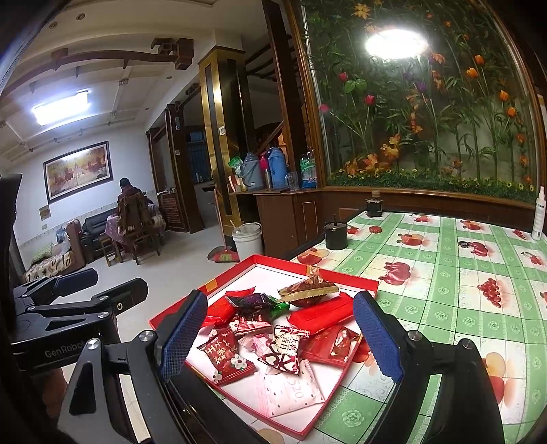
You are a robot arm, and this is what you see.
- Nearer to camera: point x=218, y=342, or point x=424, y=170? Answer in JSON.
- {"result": "point x=218, y=342"}
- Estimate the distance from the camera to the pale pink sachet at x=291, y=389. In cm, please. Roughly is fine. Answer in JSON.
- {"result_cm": 17}
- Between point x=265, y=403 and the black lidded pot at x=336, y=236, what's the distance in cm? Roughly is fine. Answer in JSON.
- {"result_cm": 41}
